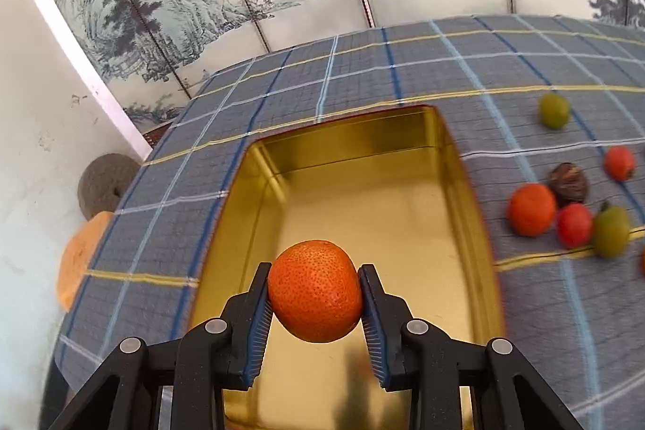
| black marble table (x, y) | Not in view |
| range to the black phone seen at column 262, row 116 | Not visible |
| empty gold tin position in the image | column 455, row 169 |
